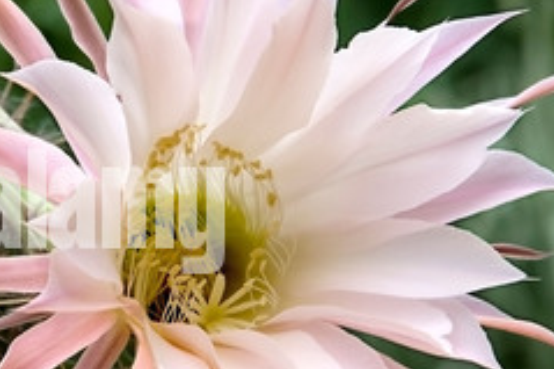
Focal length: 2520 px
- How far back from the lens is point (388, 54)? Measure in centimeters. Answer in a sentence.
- I'd say 41.6 cm.
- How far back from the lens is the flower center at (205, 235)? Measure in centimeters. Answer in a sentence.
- I'd say 43.9 cm.
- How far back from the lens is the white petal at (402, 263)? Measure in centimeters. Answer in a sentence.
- I'd say 41.6 cm.
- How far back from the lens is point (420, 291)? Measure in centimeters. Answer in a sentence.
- I'd say 41.0 cm.
